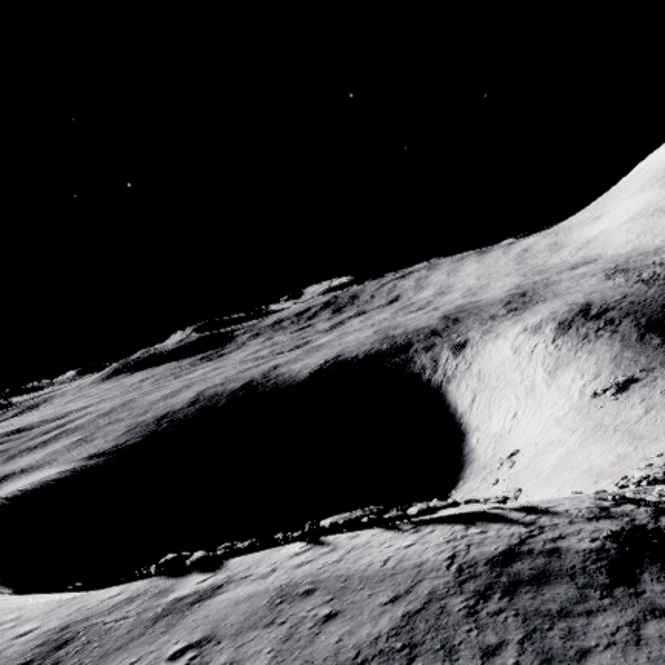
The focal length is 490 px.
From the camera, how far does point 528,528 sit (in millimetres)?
17348

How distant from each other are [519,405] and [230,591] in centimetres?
6150

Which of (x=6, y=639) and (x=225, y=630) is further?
(x=6, y=639)

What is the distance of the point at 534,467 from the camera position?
57039 millimetres

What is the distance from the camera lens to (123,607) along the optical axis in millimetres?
17236

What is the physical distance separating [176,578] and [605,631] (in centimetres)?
1469

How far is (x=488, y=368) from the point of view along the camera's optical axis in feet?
268

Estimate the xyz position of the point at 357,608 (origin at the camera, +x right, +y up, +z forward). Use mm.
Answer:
(630, -7702, 13811)

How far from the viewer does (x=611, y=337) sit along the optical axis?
224ft

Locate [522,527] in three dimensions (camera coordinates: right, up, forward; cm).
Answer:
(638, -669, 1752)

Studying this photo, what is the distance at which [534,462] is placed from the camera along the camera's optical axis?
58.0 meters

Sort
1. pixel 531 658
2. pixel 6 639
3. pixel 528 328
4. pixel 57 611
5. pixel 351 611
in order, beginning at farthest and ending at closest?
pixel 528 328 > pixel 57 611 > pixel 6 639 > pixel 351 611 > pixel 531 658

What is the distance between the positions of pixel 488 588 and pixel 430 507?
5.92 metres

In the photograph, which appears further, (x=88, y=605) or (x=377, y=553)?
(x=88, y=605)

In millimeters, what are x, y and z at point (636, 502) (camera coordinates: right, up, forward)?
(11916, -6796, 20802)

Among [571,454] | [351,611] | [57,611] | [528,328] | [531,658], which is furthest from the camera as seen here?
[528,328]

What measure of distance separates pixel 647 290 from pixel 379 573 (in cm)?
8001

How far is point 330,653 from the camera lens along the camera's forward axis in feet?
40.2

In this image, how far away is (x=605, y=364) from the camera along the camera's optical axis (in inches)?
2553

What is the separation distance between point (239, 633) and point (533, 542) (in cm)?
937

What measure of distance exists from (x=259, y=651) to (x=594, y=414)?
54.8 metres

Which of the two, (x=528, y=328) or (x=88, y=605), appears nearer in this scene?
(x=88, y=605)

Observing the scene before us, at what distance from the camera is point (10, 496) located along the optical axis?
2635 inches
